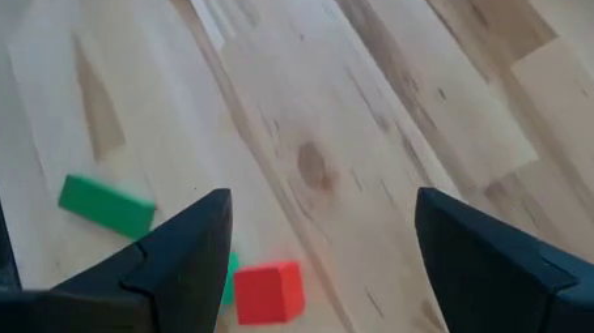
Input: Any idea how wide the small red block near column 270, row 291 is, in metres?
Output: 0.039m
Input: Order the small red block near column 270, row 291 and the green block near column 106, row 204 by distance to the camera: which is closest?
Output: the small red block
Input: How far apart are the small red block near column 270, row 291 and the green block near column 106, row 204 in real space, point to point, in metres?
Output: 0.140m
